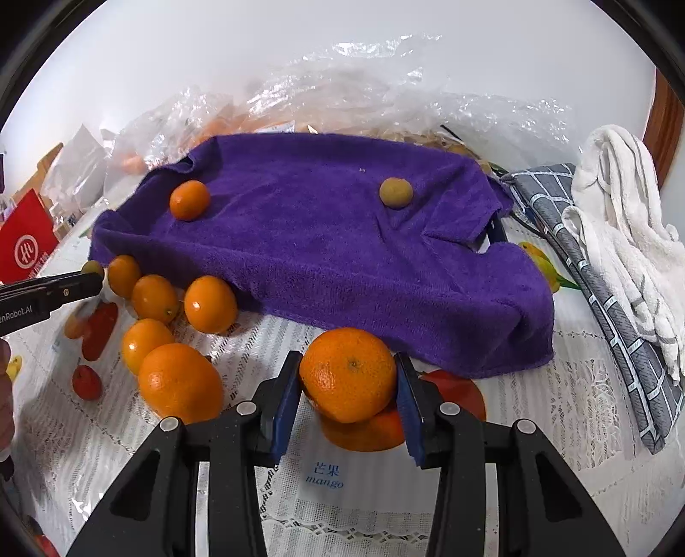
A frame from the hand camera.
Tell me the distance between the camera and the point at column 293, row 180. I need it in mm.
244 millimetres

farther from camera: the point at column 414, row 222 or the point at column 514, row 393?
the point at column 414, row 222

Say the depth of the point at column 364, row 320. I need it in mm.
131 millimetres

Could you figure out which of the point at column 166, row 351 and the point at column 177, row 267 is farther away?
the point at column 177, row 267

How far off is the point at column 296, row 198 from whoever took this picture? I need it in mm.
222 millimetres

